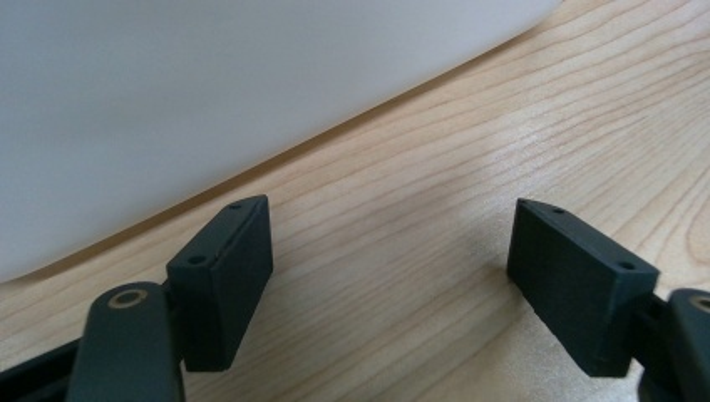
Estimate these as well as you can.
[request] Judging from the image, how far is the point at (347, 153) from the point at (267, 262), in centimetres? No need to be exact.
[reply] ~5 cm
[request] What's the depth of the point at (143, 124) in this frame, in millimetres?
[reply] ~88 mm
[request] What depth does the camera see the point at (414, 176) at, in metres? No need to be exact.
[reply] ~0.12 m
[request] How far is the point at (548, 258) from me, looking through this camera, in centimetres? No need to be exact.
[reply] ~8 cm
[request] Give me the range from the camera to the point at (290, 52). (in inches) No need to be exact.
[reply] ~4 in
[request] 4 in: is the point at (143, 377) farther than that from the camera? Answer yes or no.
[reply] No
